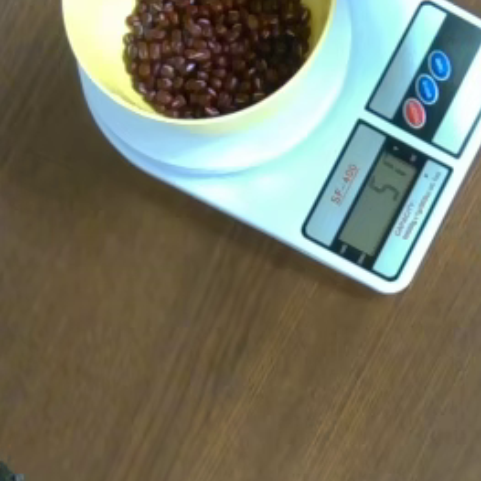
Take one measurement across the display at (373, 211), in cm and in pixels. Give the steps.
Physical size ≈ 5.1 cm
Endpoints: (356, 247), (400, 160)
Size in pixels = √((400 − 356)² + (247 − 160)²) = 97 px
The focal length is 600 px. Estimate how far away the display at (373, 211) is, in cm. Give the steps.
Distance from the camera = focal length × physical size / size in pixels = 600 × 5.1 / 97 = 31.5 cm
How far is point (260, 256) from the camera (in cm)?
32.7
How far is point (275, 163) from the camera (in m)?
0.306
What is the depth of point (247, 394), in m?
0.321
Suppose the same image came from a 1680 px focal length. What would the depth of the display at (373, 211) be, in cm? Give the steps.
Distance from the camera = focal length × physical size / size in pixels = 1680 × 5.1 / 97 = 88.3 cm
